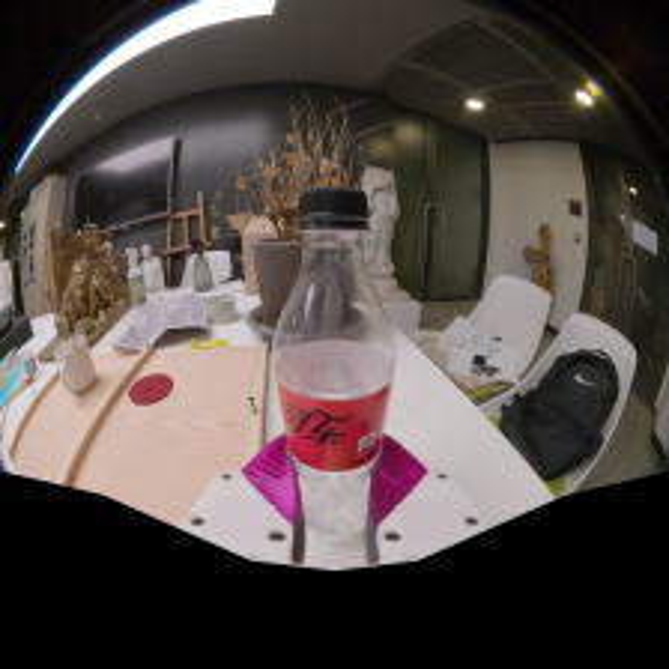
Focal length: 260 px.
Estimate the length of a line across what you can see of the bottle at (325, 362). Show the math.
Physical span ≈ 4.3 cm
Edge pixels: (273, 362), (392, 362)
Apparent span = 392 − 273 = 119 px
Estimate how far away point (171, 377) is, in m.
0.383
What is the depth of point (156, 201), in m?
1.779
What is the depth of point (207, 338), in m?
0.540
